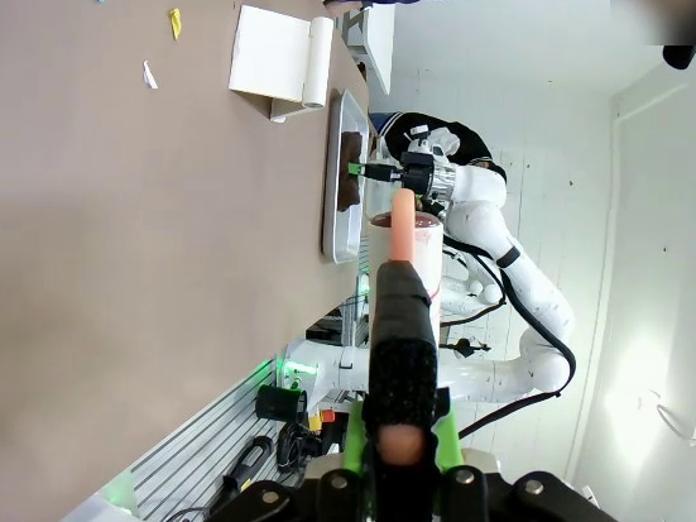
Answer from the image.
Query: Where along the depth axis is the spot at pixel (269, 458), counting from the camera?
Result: 105.6 cm.
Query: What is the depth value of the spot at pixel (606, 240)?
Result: 355.8 cm.
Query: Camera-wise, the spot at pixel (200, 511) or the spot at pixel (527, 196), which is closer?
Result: The spot at pixel (200, 511).
